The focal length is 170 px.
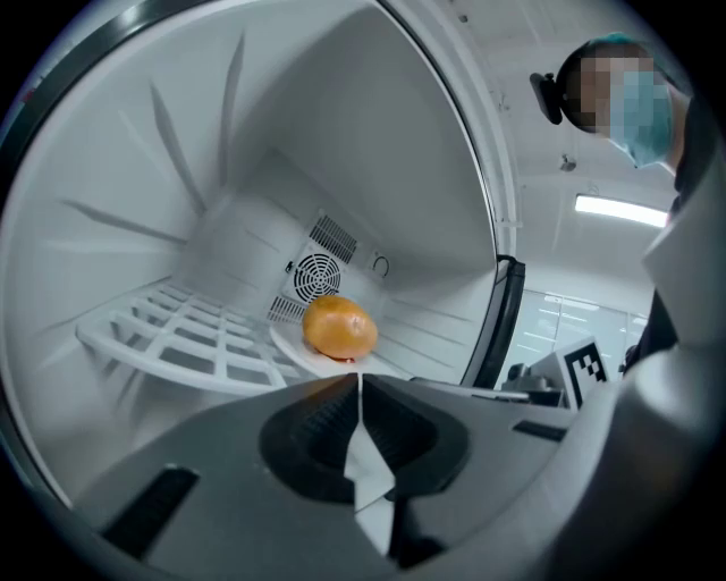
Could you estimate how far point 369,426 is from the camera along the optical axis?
0.09 meters

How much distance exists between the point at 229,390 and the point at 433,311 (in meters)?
0.31

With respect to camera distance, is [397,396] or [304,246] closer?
[397,396]

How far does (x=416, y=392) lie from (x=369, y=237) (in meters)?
0.29

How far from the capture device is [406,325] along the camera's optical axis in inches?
12.89

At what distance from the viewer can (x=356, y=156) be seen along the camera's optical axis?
0.17 m

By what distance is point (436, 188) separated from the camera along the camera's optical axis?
6.86 inches

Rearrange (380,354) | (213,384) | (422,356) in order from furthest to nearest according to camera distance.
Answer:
1. (380,354)
2. (422,356)
3. (213,384)

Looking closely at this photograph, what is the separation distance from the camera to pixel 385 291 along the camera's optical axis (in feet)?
1.25

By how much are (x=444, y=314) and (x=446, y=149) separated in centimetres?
25.0

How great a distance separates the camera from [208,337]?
89 mm

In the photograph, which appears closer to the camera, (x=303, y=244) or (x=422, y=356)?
(x=303, y=244)

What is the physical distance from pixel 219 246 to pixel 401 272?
13.34 inches

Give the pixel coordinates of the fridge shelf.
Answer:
(160,353)

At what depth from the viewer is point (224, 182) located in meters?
0.13

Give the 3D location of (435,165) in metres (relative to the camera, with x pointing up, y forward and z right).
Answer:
(0.131, 0.146, 0.074)

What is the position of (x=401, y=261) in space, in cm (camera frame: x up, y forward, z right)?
(6.9, 38.1, 8.5)

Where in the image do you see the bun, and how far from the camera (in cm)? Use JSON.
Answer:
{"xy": [339, 327], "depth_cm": 15.5}

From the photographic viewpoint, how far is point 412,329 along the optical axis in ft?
1.03
